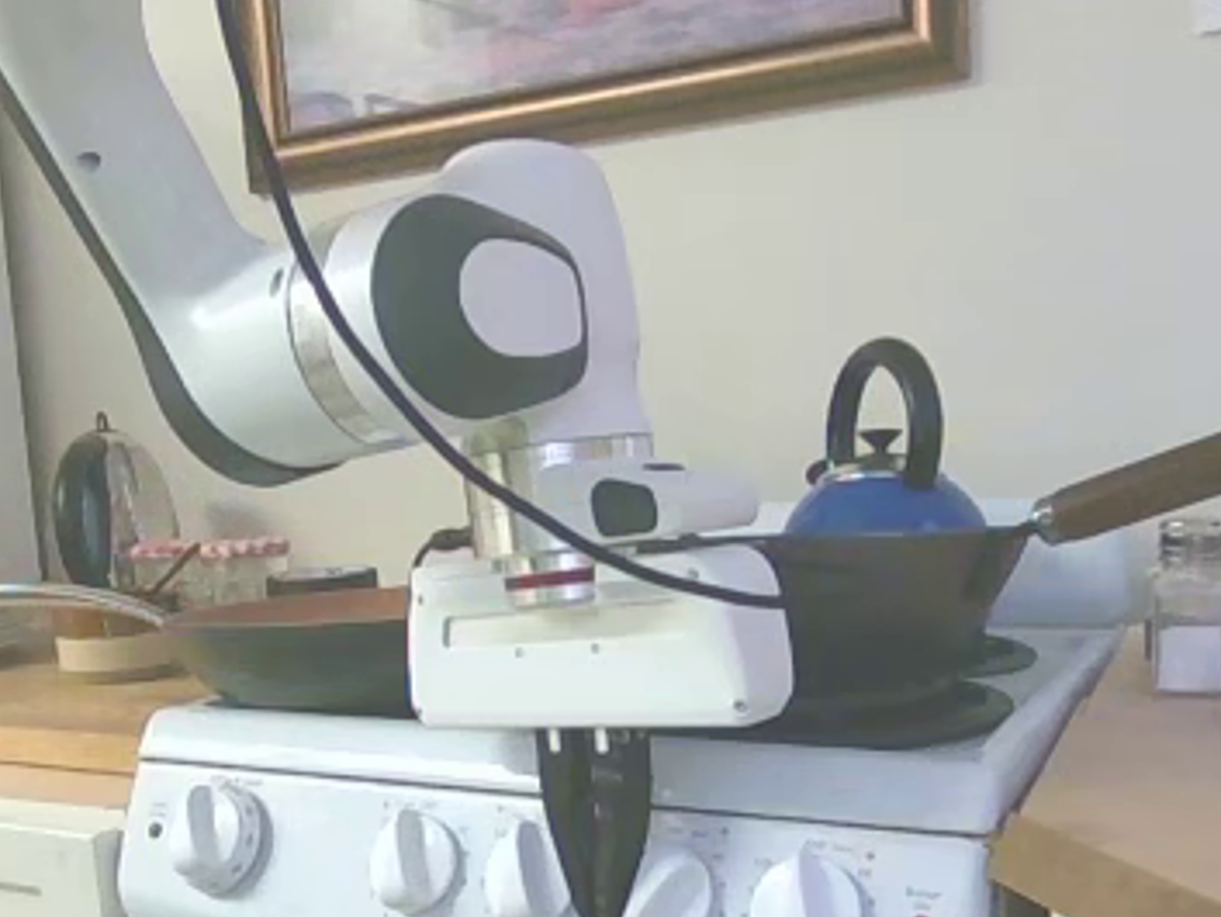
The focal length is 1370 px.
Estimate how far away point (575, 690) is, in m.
0.601
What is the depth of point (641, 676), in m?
0.577
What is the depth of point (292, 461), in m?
0.571
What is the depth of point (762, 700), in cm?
55.1
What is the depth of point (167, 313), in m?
0.552
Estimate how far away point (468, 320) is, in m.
0.497
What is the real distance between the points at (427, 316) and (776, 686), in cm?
20.4
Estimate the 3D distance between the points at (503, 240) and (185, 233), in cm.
13.8
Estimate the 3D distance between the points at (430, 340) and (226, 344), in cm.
9.8
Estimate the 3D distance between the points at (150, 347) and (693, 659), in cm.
25.7
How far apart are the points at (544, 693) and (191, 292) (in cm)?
22.6
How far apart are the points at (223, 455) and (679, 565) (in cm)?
19.7
